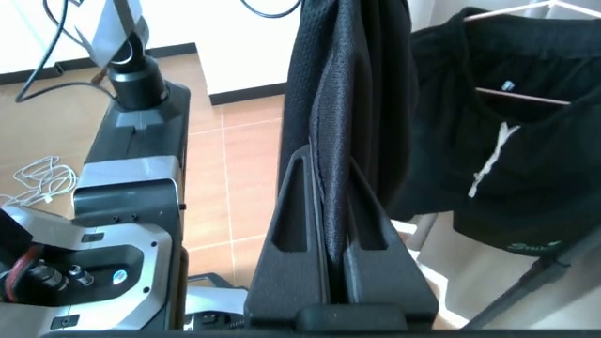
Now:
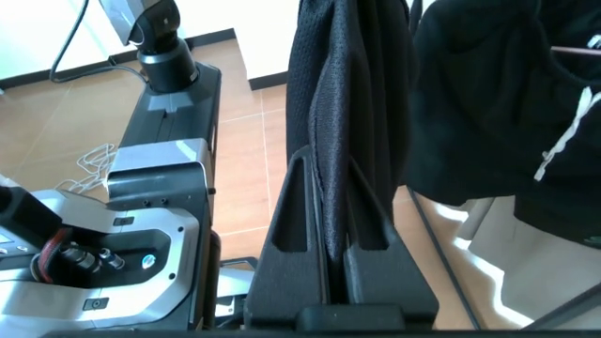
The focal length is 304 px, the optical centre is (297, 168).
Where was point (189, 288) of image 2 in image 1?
[163, 301]
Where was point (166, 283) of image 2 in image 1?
[140, 296]
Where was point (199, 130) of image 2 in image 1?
[170, 147]
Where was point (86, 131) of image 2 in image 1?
[26, 142]
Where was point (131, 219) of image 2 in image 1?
[101, 235]
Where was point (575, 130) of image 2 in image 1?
[497, 156]
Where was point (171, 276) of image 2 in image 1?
[145, 290]
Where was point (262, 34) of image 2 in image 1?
[224, 51]
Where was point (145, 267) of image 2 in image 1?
[116, 282]
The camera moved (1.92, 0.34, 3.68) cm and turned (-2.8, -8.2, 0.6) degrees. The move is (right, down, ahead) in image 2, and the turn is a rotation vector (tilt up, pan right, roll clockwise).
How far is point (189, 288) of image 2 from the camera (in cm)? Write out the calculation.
In image 1: (163, 301)
Lens distortion: small
Corrected for the turn = (163, 301) rotated by (2.8, 8.2, -0.6) degrees = (215, 279)
Disparity in x = 215 - 189 = 26 px
Pixels from centre = 215 - 297 = -82 px
Depth = (focal length · move right - pixels from centre · move ahead) / disparity = (304 · 1.92 - (-82) · 3.68) / 26 = (583.68 - (-301.76)) / 26 = 885.44 / 26 = 34.1 cm
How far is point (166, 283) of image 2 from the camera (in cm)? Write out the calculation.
In image 1: (140, 296)
Lens distortion: small
Corrected for the turn = (140, 296) rotated by (2.8, 8.2, -0.6) degrees = (195, 273)
Disparity in x = 195 - 166 = 29 px
Pixels from centre = 195 - 297 = -102 px
Depth = (focal length · move right - pixels from centre · move ahead) / disparity = (304 · 1.92 - (-102) · 3.68) / 29 = (583.68 - (-375.36)) / 29 = 959.04 / 29 = 33.1 cm
